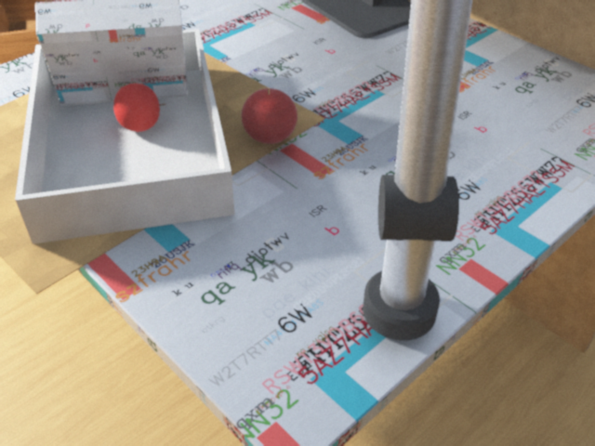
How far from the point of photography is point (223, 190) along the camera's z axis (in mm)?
858

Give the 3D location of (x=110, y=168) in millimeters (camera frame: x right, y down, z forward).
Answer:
(-268, -78, 956)

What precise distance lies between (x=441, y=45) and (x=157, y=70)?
586 mm

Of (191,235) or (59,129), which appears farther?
(59,129)

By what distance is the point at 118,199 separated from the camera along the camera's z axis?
0.831m

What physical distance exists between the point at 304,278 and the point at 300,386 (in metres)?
0.151

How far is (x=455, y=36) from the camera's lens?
545 mm

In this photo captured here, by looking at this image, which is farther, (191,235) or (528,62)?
(528,62)

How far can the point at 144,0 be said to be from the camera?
959 mm

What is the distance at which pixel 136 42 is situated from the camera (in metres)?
0.960

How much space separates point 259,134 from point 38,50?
393 mm

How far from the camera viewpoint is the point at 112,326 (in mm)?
1560

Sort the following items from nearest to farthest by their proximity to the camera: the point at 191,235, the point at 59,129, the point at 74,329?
the point at 191,235 < the point at 59,129 < the point at 74,329

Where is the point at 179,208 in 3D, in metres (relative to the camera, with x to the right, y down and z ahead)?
(-0.152, -0.019, 0.862)

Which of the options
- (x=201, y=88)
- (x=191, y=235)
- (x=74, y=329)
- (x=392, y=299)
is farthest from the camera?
(x=74, y=329)

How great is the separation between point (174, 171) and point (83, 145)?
0.512ft

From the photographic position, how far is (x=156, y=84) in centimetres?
105.1

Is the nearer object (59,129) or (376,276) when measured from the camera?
(376,276)

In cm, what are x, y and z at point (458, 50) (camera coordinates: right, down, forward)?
(13.4, -14.3, 55.5)

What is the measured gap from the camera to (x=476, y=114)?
1062mm

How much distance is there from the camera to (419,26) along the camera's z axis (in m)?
0.547

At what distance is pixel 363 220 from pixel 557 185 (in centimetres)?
28.6

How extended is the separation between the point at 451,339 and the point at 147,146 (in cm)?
52.4
